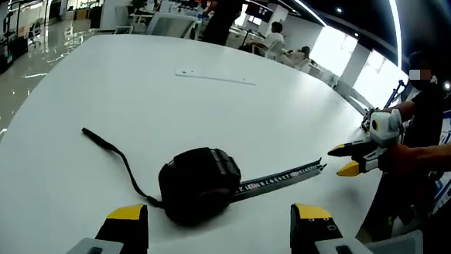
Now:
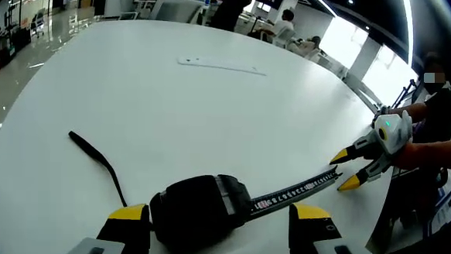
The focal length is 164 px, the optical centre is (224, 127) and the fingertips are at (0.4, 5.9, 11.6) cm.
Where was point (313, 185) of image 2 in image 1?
[298, 173]
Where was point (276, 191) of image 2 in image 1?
[264, 176]
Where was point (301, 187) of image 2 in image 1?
[286, 174]
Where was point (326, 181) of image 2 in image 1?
[311, 171]
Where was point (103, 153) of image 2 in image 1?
[115, 146]
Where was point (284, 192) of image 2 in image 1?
[271, 177]
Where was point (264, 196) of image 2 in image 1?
[253, 180]
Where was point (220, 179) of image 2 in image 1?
[219, 159]
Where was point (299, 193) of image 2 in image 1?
[285, 178]
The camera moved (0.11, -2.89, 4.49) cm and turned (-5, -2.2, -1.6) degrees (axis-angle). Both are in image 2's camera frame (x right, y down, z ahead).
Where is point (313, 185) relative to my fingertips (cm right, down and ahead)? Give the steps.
In image 1: (298, 173)
Lens distortion: too large to triangulate
Depth by eye ≈ 23.8 cm
Right of the camera ≈ 15.3 cm
Down from the camera ≈ 10.0 cm
Offset = (right, down, depth) - fingertips = (15.3, 10.0, 23.8) - (0.4, 5.9, 11.6) = (14.9, 4.1, 12.2) cm
Between the fingers? no
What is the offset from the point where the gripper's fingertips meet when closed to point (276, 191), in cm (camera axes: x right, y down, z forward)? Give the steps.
In image 1: (264, 176)
Lens distortion: small
Without the rotation = (264, 176) rotated by (5, 2.2, 1.6) degrees = (269, 162)
Parallax in y = 162 - 191 = -29 px
Pixels from centre = 162 - 127 = 35 px
Depth = (focal length · move down - pixels from centre · move ahead) / parallax = (164 · (-2.89) - 35 · 4.49) / (-29) = (-473.96 - 157.15) / (-29) = -631.11 / (-29) = 21.8 cm
Right of the camera ≈ 7.6 cm
Down from the camera ≈ 9.4 cm
Offset = (right, down, depth) - fingertips = (7.6, 9.4, 21.8) - (0.4, 5.9, 11.6) = (7.2, 3.5, 10.2) cm
Between the fingers? no
